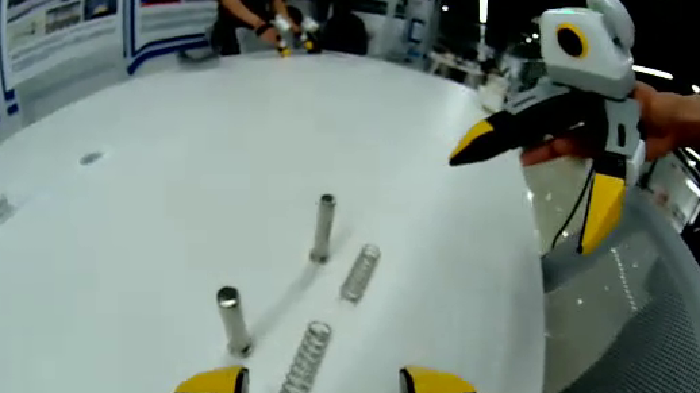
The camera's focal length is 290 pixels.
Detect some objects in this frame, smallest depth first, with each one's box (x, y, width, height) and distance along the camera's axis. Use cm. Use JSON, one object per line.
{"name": "silver metal pin", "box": [216, 286, 37, 71], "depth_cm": 15.1}
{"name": "metal spring", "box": [341, 244, 40, 59], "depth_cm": 20.7}
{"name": "silver metal pin", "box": [309, 194, 27, 69], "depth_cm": 22.4}

